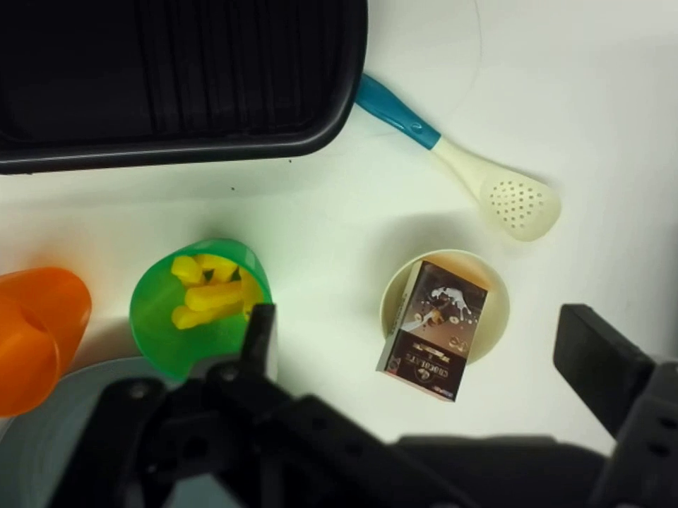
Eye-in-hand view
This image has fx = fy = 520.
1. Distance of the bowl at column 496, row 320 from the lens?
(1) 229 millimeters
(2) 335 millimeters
2
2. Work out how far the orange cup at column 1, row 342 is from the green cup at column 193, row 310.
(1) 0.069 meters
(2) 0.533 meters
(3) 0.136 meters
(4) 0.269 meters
3
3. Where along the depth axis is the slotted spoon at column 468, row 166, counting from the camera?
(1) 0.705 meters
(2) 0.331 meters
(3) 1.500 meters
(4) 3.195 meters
2
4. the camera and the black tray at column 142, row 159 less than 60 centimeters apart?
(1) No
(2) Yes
2
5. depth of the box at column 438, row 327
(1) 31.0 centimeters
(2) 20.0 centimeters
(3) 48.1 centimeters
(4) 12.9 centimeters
1
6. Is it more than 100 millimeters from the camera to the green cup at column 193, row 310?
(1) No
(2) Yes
2
